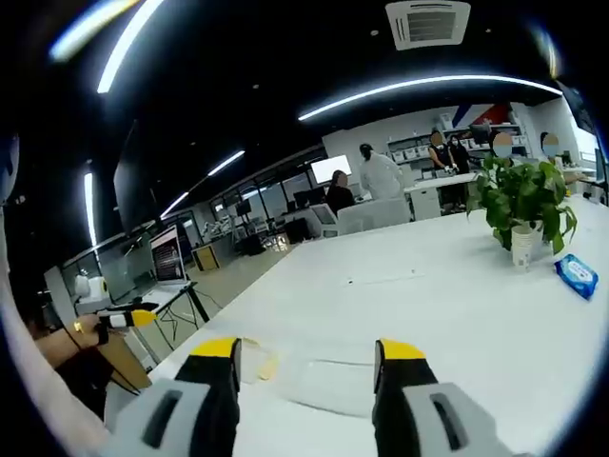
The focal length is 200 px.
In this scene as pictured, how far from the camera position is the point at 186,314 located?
2.535m

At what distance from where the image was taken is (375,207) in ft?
3.863

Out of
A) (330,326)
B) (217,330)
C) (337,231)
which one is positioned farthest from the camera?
(337,231)

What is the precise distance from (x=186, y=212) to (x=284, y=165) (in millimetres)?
3081

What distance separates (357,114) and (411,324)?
5059mm

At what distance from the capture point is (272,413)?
0.254m

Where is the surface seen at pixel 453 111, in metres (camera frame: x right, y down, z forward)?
(3.782, -3.396, 3.194)

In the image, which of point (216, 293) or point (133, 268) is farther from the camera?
point (133, 268)

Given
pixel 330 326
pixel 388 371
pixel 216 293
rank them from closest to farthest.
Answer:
pixel 388 371, pixel 330 326, pixel 216 293

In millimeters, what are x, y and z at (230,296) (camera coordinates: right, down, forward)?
(-1088, 759, 2720)

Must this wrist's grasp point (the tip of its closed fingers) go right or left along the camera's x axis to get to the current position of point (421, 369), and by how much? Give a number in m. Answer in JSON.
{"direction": "right", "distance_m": 0.040}

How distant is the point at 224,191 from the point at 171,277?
5021mm

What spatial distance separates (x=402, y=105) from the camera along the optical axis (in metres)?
3.579

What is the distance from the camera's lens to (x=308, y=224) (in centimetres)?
487.6

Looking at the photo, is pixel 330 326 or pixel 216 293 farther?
pixel 216 293

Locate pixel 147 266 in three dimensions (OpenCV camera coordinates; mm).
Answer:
(-4203, 573, 4128)

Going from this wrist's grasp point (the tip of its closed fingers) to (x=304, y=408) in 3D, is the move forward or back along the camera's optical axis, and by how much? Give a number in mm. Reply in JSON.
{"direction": "forward", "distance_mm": 127}

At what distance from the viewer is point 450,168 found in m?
2.887

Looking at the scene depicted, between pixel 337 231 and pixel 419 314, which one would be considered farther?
pixel 337 231

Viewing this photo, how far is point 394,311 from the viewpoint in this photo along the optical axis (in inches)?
16.79

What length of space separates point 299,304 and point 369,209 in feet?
2.695

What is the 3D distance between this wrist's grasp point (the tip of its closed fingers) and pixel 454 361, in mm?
297

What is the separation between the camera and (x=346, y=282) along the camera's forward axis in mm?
658

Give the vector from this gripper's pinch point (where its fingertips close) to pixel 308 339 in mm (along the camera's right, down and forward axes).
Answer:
(-3, 170, 312)

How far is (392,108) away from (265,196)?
4160 millimetres

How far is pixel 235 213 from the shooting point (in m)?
5.223

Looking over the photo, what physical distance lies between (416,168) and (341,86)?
8.816ft
